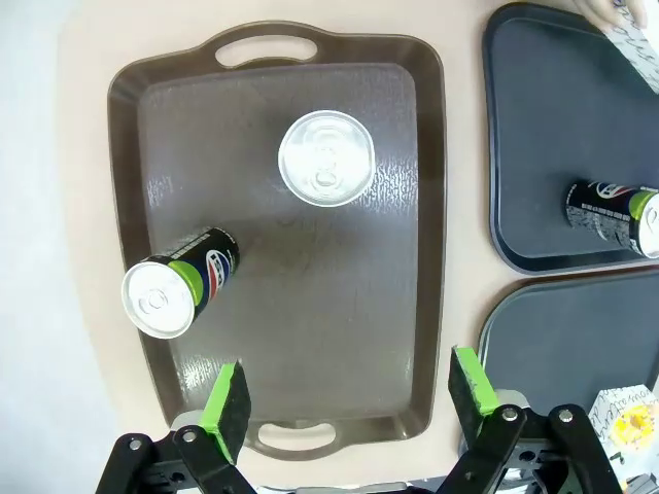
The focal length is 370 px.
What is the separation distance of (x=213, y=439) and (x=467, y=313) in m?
0.307

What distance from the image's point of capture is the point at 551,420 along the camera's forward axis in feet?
0.278

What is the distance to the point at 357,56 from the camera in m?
0.273

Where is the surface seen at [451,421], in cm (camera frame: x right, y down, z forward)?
(13.6, 18.5, 40.1)

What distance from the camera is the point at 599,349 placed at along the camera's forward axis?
38.3cm

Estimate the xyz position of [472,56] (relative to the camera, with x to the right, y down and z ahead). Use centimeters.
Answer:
(12.0, -18.7, 28.0)

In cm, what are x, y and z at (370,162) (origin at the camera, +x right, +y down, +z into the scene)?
(1.8, -5.6, 19.4)

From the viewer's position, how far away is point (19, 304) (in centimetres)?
33.6

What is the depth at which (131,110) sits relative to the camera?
0.905ft

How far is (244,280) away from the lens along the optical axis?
1.096 feet

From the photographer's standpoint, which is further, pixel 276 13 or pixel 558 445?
pixel 276 13

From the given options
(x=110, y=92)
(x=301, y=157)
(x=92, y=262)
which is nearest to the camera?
(x=301, y=157)

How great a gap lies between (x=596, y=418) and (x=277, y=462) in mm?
437

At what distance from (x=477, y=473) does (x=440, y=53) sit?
1.041ft

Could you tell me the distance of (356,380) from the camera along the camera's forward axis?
1.221 feet

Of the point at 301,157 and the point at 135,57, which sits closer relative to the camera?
the point at 301,157

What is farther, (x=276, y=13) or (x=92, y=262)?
(x=92, y=262)

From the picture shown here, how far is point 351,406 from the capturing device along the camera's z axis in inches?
15.09

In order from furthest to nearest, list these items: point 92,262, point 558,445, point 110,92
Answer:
point 92,262 → point 110,92 → point 558,445

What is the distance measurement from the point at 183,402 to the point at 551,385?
0.439 m

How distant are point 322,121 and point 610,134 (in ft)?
1.064

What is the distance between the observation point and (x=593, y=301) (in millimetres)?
360

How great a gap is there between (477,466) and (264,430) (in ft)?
1.171
